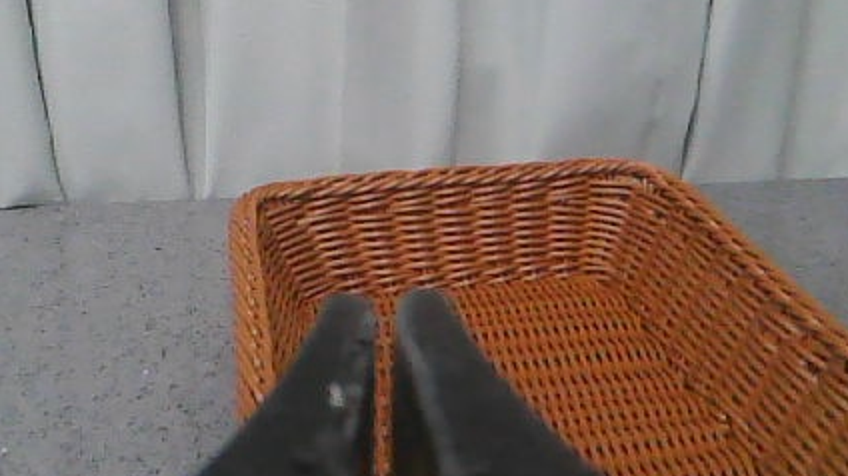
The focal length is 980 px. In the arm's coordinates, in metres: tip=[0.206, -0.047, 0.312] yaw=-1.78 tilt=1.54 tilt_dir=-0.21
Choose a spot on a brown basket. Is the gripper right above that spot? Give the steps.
Brown basket: at (663, 345)
Going straight down, the gripper lands: below the image
Error right in the image: about 0.153 m
Error up in the image: about 0.310 m
Image right, in the arm's axes = (cos(yaw), sin(yaw)) = (cos(-1.78), sin(-1.78)) = (-0.208, -0.978)
Image up, in the arm's axes = (-sin(yaw), cos(yaw)) = (0.978, -0.208)
Move = error right * image right + error up * image up = 0.153 * (-0.208, -0.978) + 0.310 * (0.978, -0.208) = (0.271, -0.214) m
Goal = tip + move = (0.206, -0.047) + (0.271, -0.214) = (0.477, -0.261) m
Length of the move = sqrt(0.271^2 + (-0.214)^2) = 0.345 m
Lined up (within 0.02 m)? 0.345 >= 0.02, so no
